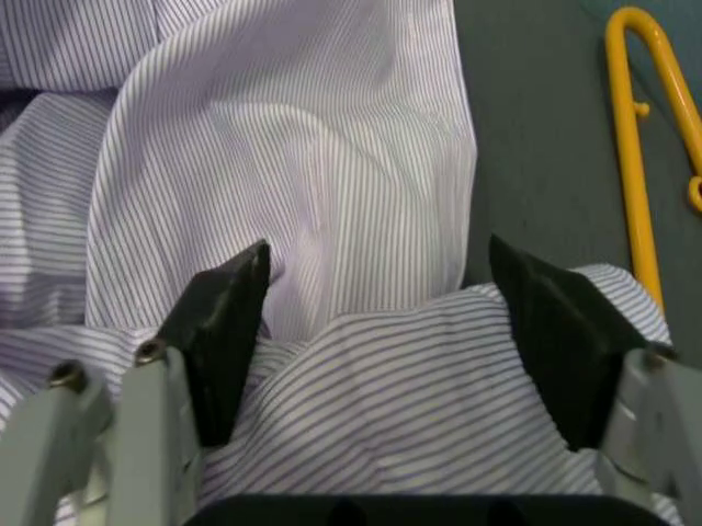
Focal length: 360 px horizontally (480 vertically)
[request] Quick one: depth of pixel (663,246)? Reply in plain English.
[reply] 24.1 cm, roughly.
[request] Tell me how far it is between pixel (663,246) and pixel (672,285). Reply in plain English.
[reply] The distance is about 2.2 cm.
[request] Find the depth of pixel (620,247). Reply in plain English.
[reply] It's about 23.3 cm away.
[request] Has pixel (672,285) got more than 60 cm of space between it and the camera?
[reply] Nope.
[request] camera to pixel (585,240) distance pls
Reply in plain English.
[reply] It's roughly 22.5 cm from the lens.
[request] Estimate, in the real 3D scene, the distance from pixel (620,247) to pixel (585,240). Reply in plain English.
[reply] My estimate is 3.0 cm.
